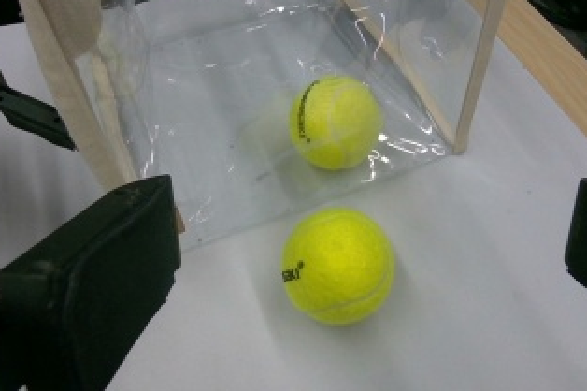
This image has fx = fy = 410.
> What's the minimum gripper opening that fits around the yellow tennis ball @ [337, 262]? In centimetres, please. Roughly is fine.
about 6 cm
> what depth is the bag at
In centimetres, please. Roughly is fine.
about 38 cm
